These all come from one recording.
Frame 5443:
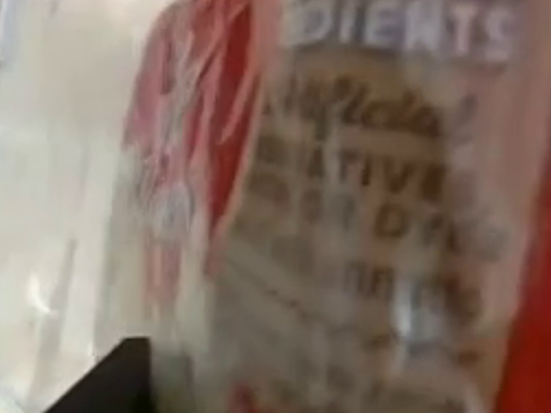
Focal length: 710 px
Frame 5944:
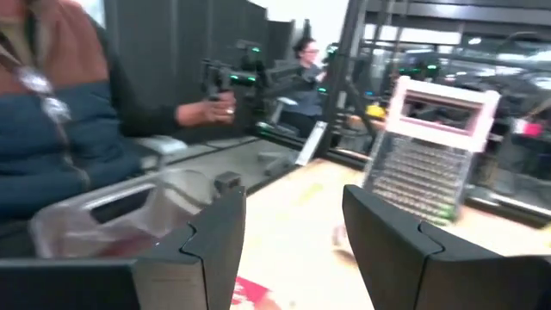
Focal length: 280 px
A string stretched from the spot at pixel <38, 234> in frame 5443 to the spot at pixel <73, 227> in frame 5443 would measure 1.2cm.
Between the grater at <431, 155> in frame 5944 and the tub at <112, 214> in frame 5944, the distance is 36.3cm.
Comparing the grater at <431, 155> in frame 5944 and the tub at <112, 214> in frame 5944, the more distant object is the grater.
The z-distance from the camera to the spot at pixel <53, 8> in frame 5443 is 19.5cm.
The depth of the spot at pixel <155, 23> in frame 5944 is 263.1cm.
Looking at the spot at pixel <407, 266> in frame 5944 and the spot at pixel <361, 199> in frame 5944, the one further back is the spot at pixel <361, 199> in frame 5944.
